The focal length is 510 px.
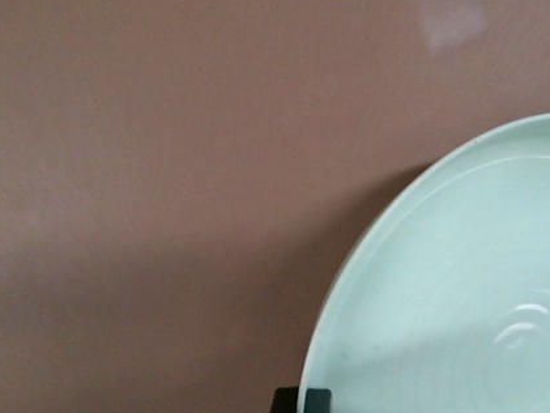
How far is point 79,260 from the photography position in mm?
205

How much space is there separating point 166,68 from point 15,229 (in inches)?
3.35

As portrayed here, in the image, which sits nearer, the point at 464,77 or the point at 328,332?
the point at 328,332

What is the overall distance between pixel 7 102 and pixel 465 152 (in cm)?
16.8

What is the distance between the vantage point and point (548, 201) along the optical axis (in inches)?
6.11

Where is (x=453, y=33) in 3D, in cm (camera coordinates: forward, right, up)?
(18.8, 6.8, 6.6)

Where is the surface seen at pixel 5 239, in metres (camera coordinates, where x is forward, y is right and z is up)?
(0.207, -0.103, -0.013)

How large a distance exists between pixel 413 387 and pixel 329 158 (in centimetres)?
8.9

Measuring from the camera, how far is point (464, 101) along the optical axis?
7.45 inches

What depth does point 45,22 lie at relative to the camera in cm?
20.0

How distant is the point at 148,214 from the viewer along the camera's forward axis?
202 millimetres

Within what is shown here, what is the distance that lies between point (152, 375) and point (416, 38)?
167 millimetres

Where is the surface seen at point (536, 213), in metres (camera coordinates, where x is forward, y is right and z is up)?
(0.155, 0.085, -0.002)

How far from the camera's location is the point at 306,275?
0.198 m

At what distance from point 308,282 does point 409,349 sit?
5.3 cm

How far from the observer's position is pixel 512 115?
0.617ft

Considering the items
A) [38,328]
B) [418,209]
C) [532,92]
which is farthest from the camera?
[38,328]

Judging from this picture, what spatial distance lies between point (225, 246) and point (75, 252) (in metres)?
0.058

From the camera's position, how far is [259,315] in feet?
0.660

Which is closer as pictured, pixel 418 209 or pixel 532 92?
pixel 418 209

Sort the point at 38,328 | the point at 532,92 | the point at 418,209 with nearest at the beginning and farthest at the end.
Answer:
the point at 418,209 → the point at 532,92 → the point at 38,328

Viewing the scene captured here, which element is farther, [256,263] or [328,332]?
[256,263]

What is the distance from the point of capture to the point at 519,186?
153mm
